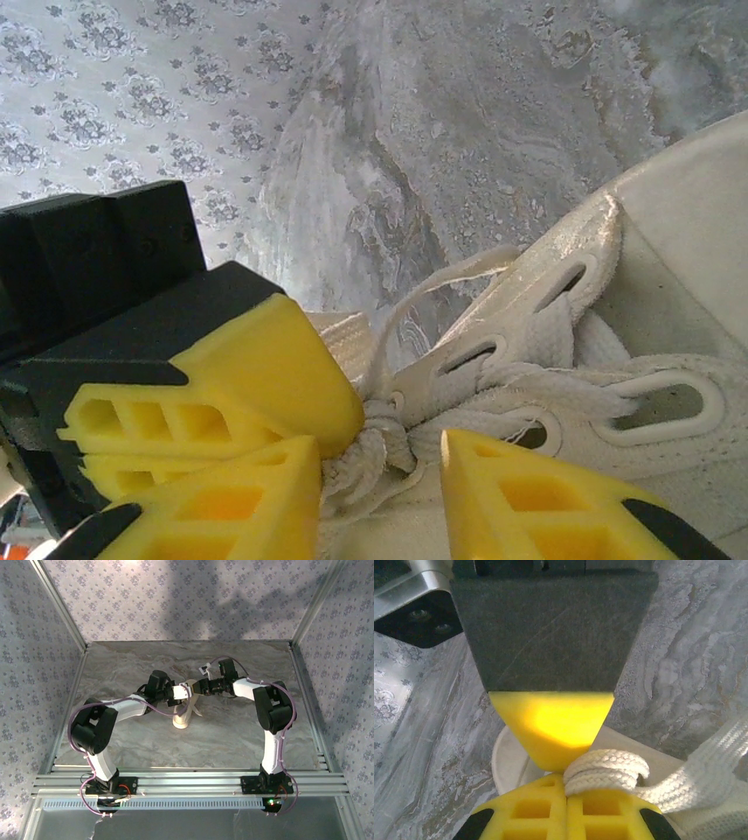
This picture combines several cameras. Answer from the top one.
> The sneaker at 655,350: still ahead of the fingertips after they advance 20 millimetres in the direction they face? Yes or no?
No.
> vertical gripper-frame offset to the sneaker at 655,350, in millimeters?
19 millimetres up.
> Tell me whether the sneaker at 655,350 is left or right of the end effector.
Right.
